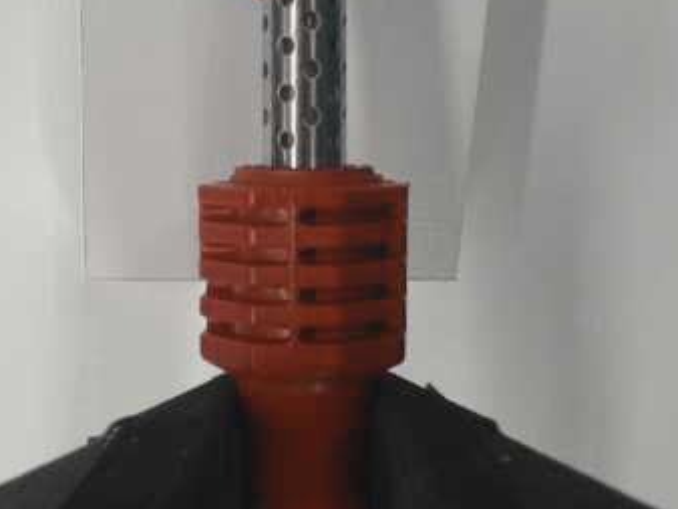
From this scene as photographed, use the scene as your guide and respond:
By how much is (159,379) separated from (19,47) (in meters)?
0.06

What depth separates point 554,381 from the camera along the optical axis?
0.24m

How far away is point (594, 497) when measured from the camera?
3.98 inches

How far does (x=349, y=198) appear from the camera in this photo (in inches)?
5.74

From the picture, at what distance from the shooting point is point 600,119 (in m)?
0.22

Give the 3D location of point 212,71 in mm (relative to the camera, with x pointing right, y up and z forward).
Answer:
(-18, 25, 185)

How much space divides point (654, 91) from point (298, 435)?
0.345 feet

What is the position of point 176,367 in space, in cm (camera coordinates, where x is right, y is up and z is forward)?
(-2.8, -2.0, 22.7)

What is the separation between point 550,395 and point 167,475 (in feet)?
0.47

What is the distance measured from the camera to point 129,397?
227 mm

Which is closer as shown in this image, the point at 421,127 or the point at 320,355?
the point at 320,355

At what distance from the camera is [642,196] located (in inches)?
9.02

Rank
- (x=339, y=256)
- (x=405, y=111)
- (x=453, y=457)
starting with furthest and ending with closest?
1. (x=405, y=111)
2. (x=339, y=256)
3. (x=453, y=457)

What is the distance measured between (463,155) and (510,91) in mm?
20

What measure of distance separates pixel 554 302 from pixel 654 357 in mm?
23

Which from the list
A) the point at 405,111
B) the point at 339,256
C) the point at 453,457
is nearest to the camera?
the point at 453,457

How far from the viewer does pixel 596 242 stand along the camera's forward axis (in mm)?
231

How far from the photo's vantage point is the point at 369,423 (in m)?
0.15

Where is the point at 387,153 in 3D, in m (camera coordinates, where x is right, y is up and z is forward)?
(0.007, 0.015, 0.202)

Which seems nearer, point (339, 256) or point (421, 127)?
point (339, 256)

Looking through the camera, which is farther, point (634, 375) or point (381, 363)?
point (634, 375)

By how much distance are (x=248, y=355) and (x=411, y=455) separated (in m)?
0.04

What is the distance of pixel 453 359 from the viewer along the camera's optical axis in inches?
9.23
